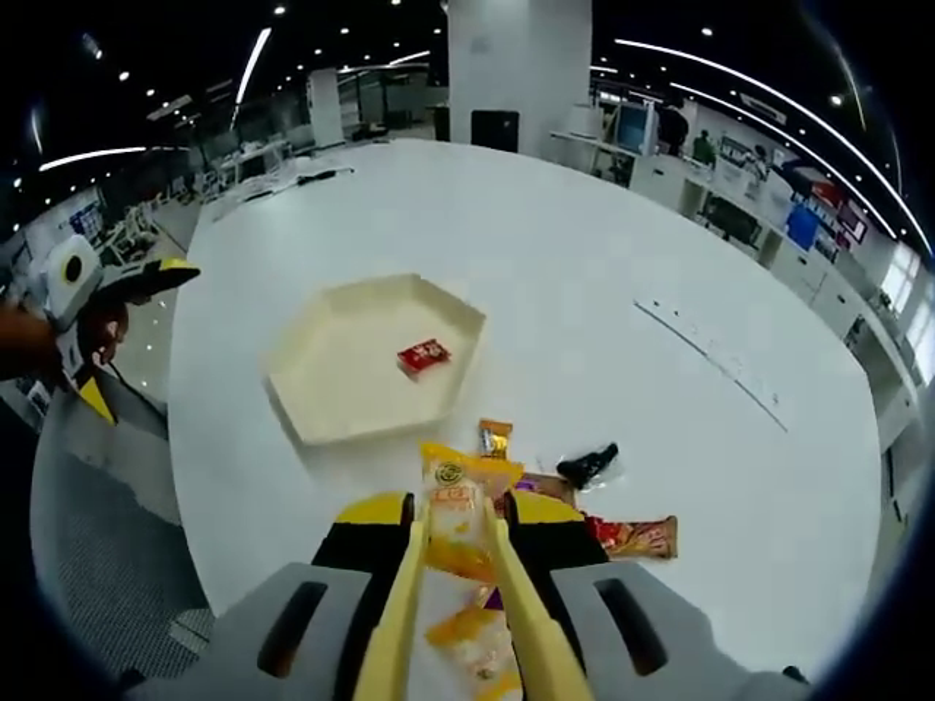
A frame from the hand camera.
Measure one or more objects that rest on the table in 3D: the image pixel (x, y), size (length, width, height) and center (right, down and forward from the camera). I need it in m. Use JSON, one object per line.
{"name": "red snack packet", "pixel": [414, 359], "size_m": [0.042, 0.027, 0.018], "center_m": [-0.042, 0.009, 0.289]}

